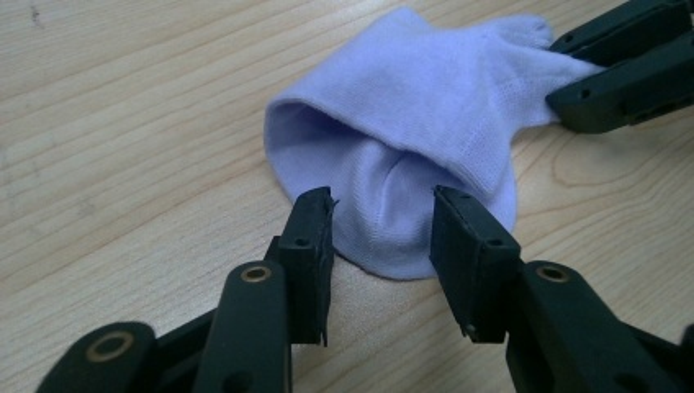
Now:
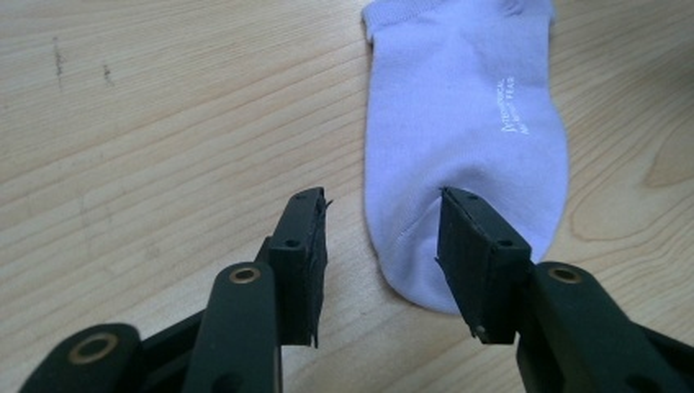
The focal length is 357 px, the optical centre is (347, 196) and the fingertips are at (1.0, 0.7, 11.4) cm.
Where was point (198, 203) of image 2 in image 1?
[141, 155]
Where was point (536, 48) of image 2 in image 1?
out of view
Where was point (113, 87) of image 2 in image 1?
[43, 30]
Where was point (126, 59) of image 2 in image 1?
[59, 1]
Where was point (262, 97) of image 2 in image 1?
[214, 40]
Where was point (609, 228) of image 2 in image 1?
[593, 172]
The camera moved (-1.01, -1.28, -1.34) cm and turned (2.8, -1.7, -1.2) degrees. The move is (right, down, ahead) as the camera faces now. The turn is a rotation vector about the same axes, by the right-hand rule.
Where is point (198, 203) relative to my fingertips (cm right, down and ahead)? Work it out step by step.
In image 1: (141, 155)
Lens distortion: small
Corrected for the turn = (141, 155) rotated by (-2.8, 1.7, 1.2) degrees = (156, 169)
Disparity in x = 156 - 198 = -42 px
Pixels from centre = 156 - 347 = -191 px
Depth = (focal length * move right - pixels from centre * move ahead) / disparity = (357 * (-1.01) - (-191) * (-1.34)) / (-42) = (-360.57 - 255.94) / (-42) = -616.51 / (-42) = 14.7 cm
Right of the camera = (x - centre x) * depth / focal length = (198 - 347) * 14.7 / 357 = -6.1 cm
Down from the camera = (y - centre y) * depth / focal length = (203 - 196) * 14.7 / 357 = 0.3 cm
From the fingertips = (right, down, depth) - fingertips = (-6.1, 0.3, 14.7) - (1.0, 0.7, 11.4) = (-7.1, -0.4, 3.3) cm
Between the fingers? no
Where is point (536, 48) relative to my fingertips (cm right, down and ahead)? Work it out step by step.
In image 1: out of view, so can't triangulate
Depth by eye ≈ 16.7 cm
Right of the camera = (x - centre x) * depth / focal length = (536 - 347) * 16.7 / 357 = 8.8 cm
Down from the camera = (y - centre y) * depth / focal length = (48 - 196) * 16.7 / 357 = -6.9 cm
From the fingertips = (right, down, depth) - fingertips = (8.8, -6.9, 16.7) - (1.0, 0.7, 11.4) = (7.8, -7.6, 5.3) cm
Between the fingers? no
